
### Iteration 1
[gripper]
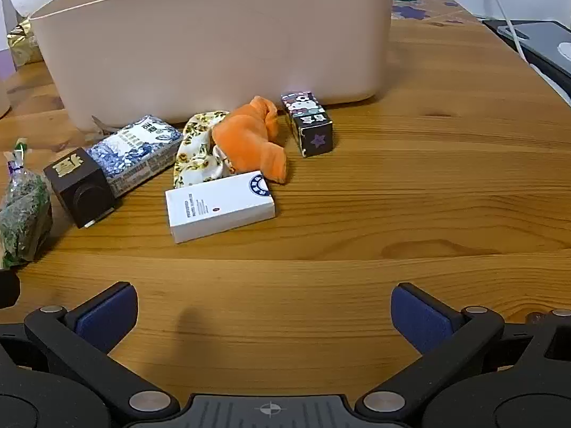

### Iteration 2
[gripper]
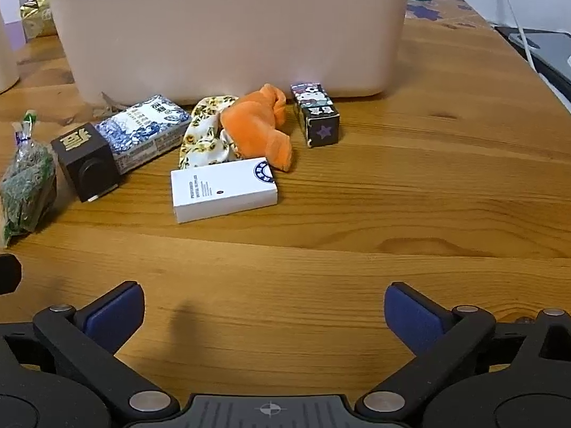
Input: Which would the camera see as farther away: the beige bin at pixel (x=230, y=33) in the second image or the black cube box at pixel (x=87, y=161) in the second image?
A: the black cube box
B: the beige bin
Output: B
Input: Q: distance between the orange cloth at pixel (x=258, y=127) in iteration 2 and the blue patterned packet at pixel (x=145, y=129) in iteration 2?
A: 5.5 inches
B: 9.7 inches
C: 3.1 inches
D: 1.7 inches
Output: C
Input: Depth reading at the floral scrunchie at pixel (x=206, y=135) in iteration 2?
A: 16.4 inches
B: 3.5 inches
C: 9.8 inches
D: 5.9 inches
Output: C
